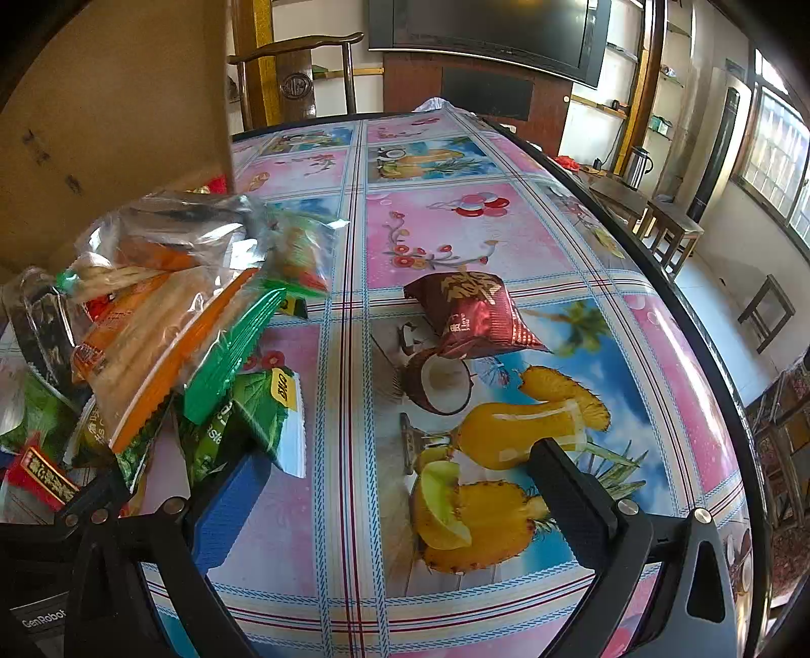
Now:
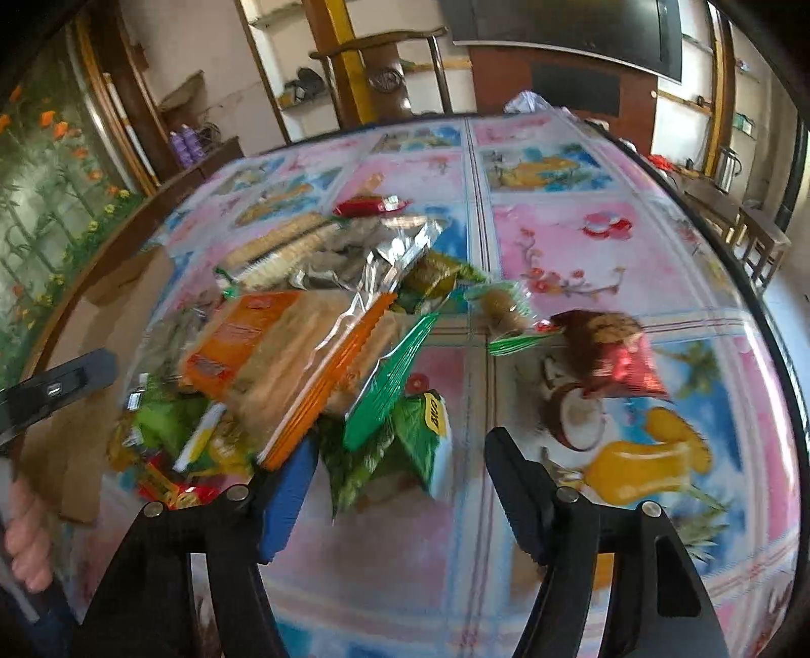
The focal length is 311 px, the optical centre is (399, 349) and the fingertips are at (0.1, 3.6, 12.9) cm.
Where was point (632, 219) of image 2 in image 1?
[509, 197]
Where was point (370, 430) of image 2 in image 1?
[212, 401]
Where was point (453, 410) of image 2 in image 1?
[307, 384]
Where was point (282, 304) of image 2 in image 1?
[153, 287]
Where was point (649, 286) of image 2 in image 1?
[523, 255]
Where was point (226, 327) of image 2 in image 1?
[110, 315]
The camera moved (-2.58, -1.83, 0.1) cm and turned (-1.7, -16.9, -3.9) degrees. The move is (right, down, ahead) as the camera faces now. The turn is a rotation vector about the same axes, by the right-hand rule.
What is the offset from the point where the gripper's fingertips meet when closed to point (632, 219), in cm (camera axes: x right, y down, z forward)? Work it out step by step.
Same point in image 1: (509, 197)
Lens distortion: too large to triangulate
Estimated depth ≈ 18.2 cm
Right of the camera ≈ 18.7 cm
Down from the camera ≈ -10.4 cm
From the fingertips = (right, down, depth) − fingertips = (18.7, -10.4, 18.2) − (0.1, 3.6, 12.9) = (18.6, -14.0, 5.3) cm
Between the fingers? no
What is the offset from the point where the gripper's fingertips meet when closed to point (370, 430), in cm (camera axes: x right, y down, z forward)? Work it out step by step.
Same point in image 1: (212, 401)
Lens distortion: significant, but it mostly cancels in the depth
With the camera's turn undone = (212, 401) rotated by (1.7, 16.9, 3.9) degrees = (319, 378)
Disparity in y = 378 − 430 = -52 px
Pixels from centre = 378 − 349 = 29 px
Depth = (focal length × move down − pixels from centre × move ahead) ÷ disparity = (311 × (-1.83) − 29 × 0.1) ÷ (-52) = (-569.13 − 2.9) ÷ (-52) = -572.03 ÷ (-52) = 11.0 cm
Right of the camera ≈ -1.1 cm
Down from the camera ≈ 3.0 cm
From the fingertips = (right, down, depth) − fingertips = (-1.1, 3.0, 11.0) − (0.1, 3.6, 12.9) = (-1.2, -0.6, -1.9) cm
Between the fingers? maybe
